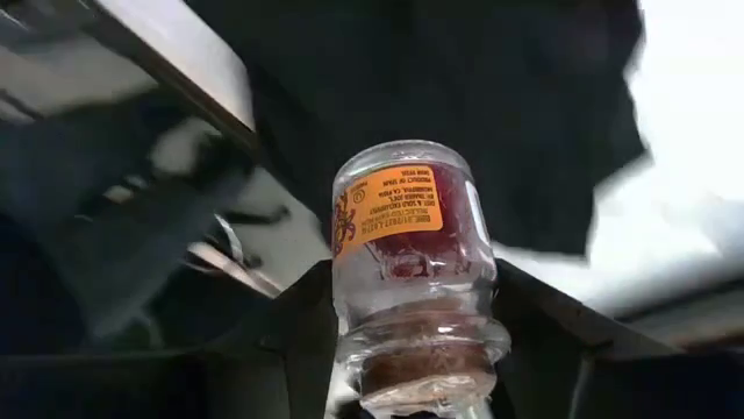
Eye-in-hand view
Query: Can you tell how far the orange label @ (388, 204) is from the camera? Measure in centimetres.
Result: 8.8 centimeters.
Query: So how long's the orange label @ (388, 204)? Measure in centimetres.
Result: 2.7 centimeters.
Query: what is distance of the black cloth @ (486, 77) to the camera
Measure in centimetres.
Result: 15.2 centimeters.
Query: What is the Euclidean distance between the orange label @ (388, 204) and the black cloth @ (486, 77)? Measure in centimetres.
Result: 9.2 centimeters.
